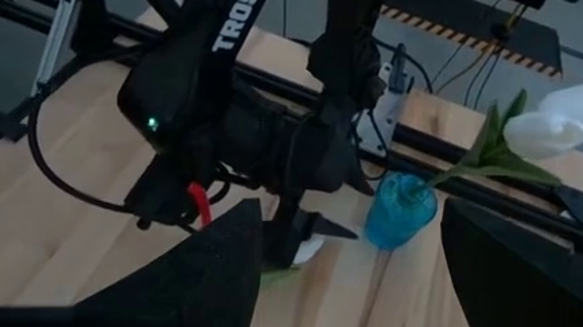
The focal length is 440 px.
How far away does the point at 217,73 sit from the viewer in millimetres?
311

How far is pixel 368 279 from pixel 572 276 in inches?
17.87

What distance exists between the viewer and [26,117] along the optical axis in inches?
22.13

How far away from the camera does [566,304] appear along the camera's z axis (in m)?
0.061

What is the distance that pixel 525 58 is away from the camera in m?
2.234

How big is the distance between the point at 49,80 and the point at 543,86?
87.39 inches

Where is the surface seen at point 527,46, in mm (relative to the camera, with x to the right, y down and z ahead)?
(1291, -641, 2297)

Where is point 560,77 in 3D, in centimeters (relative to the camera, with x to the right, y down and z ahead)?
(140.6, -44.9, 218.4)

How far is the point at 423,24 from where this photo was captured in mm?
2255

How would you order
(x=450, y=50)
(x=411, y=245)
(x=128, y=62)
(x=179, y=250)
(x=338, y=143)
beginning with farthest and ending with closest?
(x=450, y=50) → (x=128, y=62) → (x=411, y=245) → (x=338, y=143) → (x=179, y=250)

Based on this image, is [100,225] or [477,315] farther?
[100,225]

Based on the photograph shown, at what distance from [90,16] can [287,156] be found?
39.8cm

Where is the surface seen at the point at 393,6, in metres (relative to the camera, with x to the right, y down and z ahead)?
(0.555, -0.854, 2.309)

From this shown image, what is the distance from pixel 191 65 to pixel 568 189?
55.7 cm

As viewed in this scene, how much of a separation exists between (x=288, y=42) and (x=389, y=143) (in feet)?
0.831

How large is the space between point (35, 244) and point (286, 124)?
0.992 feet

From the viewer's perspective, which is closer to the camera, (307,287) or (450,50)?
(307,287)

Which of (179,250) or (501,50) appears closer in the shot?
(179,250)

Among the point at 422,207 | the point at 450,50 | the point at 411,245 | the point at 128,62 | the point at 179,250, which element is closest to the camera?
the point at 179,250

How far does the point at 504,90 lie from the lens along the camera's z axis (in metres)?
2.060

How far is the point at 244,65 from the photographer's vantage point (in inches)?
25.73

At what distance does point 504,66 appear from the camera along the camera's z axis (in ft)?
7.117

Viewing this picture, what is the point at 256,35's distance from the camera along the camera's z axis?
2.354 ft
